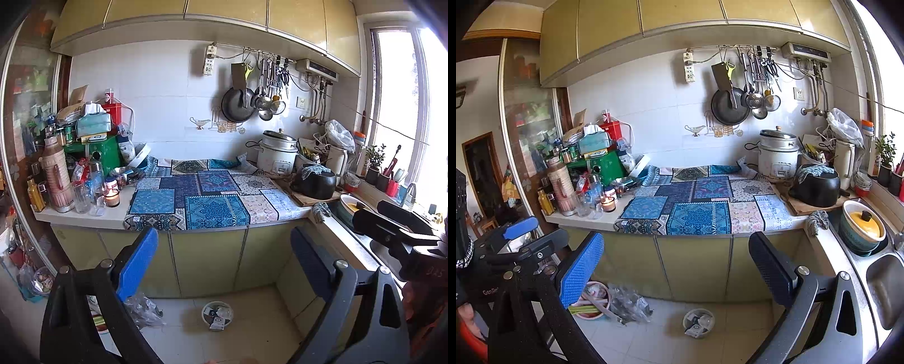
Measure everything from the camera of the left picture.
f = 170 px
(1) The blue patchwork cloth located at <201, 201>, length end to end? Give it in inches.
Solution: around 10in
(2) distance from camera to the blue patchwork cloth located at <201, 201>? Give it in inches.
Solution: around 30in
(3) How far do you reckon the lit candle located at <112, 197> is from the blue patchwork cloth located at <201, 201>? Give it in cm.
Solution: around 40cm
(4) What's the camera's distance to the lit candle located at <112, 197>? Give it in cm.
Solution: around 62cm
